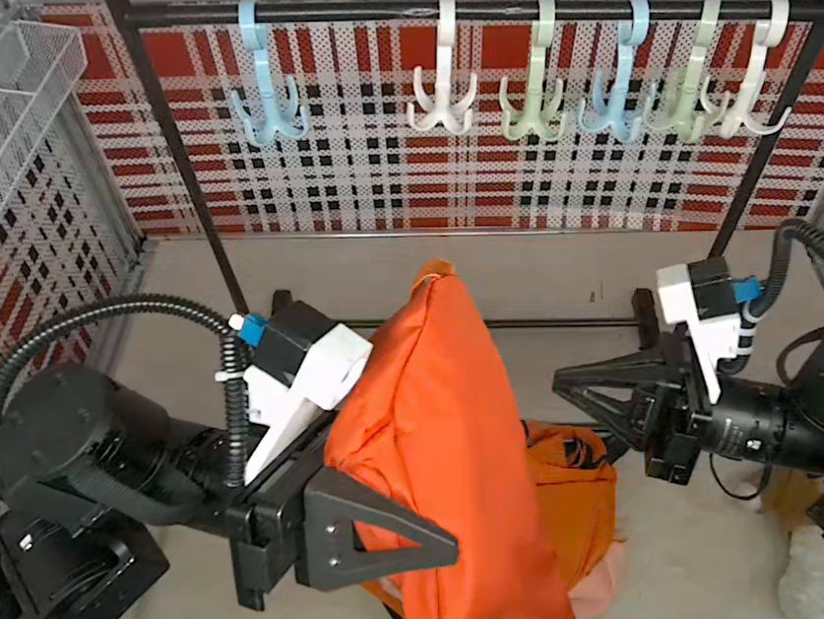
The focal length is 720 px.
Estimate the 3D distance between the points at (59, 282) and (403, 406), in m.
0.889
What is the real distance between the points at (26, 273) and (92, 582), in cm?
73.5
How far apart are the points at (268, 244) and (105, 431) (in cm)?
97.3
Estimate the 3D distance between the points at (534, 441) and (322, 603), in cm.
32.9
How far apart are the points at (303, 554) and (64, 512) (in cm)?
11.9
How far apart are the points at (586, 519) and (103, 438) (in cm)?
63.5
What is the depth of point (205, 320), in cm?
36.7
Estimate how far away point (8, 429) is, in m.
0.344
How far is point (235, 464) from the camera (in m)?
0.355
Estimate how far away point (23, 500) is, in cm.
33.3
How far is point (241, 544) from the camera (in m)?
0.345
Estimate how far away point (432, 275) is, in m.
0.389
